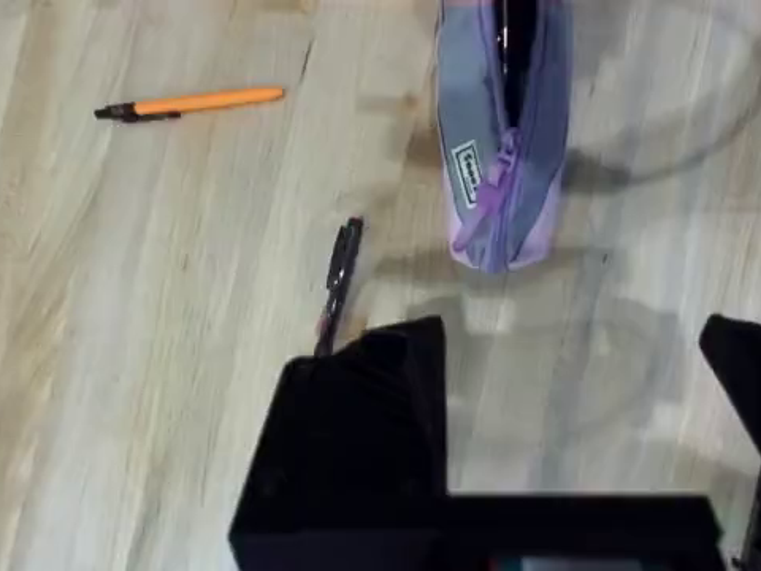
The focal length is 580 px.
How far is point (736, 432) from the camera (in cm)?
39.6
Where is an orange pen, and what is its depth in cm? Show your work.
Pixel: (156, 110)
Edges: (95, 117), (283, 94)
Size in pixels = √((283 - 95)² + (117 - 94)²) = 189 px
Actual size ≈ 14.8 cm
Distance = focal length · actual size / size in pixels = 580 · 14.8 / 189 = 45.4 cm
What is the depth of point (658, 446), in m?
0.400
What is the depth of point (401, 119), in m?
0.422
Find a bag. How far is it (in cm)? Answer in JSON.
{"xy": [501, 97], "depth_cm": 32.0}
